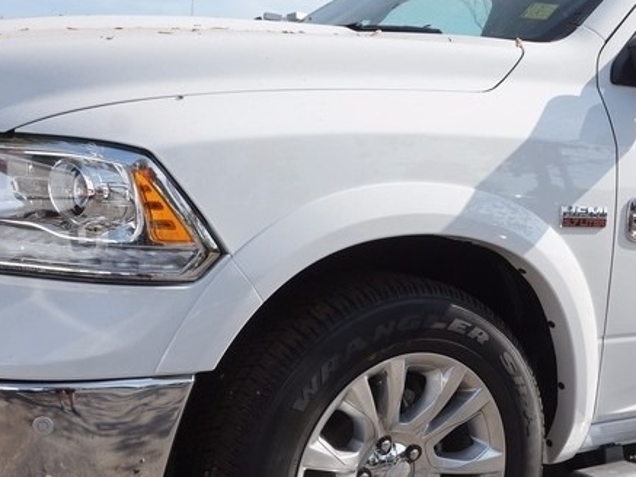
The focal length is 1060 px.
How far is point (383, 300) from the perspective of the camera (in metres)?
2.31

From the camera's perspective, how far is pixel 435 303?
2367mm

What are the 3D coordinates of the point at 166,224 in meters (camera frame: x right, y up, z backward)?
(-0.29, 0.02, -2.10)

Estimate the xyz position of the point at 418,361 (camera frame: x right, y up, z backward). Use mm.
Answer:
(227, -279, -2383)

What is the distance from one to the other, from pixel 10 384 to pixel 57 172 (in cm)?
42

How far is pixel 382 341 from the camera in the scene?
7.51 feet

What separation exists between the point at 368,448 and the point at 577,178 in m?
0.83

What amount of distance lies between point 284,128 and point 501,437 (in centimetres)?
90

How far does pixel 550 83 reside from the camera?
259 centimetres

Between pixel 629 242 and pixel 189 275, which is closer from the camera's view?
pixel 189 275

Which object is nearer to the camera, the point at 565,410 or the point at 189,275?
the point at 189,275

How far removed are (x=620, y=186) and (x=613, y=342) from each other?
16.0 inches

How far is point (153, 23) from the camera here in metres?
2.67

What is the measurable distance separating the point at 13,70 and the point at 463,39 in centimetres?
104

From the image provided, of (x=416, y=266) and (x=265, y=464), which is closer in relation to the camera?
(x=265, y=464)

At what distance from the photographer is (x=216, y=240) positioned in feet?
7.00

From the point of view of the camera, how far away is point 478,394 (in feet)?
8.04

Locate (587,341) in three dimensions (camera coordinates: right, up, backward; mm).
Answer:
(679, -258, -2616)

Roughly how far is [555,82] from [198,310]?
1.09 metres

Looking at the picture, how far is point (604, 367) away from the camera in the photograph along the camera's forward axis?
8.87ft

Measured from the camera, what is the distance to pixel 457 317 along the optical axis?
2.39 metres
